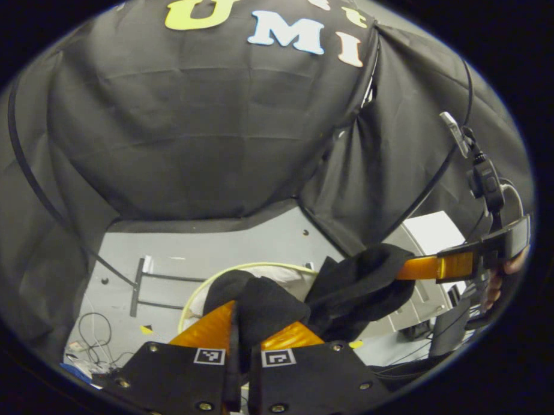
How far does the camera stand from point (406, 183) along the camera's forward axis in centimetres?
95.4

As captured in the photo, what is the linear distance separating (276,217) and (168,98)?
0.962 metres

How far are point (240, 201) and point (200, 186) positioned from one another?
0.244 m

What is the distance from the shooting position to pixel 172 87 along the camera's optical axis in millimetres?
505

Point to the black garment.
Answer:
(355, 286)

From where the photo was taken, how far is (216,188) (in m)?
0.906

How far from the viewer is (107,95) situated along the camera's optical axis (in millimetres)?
380

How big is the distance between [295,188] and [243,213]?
0.385 metres

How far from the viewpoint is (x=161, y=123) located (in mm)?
590

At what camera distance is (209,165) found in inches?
31.66

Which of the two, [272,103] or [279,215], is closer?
[272,103]

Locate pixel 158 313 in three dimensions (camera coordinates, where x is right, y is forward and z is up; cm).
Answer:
(-49.7, 59.8, -53.9)

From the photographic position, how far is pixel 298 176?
113.7 cm

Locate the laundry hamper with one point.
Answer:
(249,264)

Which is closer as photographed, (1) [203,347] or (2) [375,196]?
(1) [203,347]

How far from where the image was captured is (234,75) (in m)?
0.564

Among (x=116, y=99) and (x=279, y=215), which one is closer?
(x=116, y=99)

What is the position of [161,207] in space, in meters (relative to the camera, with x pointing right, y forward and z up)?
(-0.592, 0.856, -0.002)

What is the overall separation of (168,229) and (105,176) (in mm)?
473
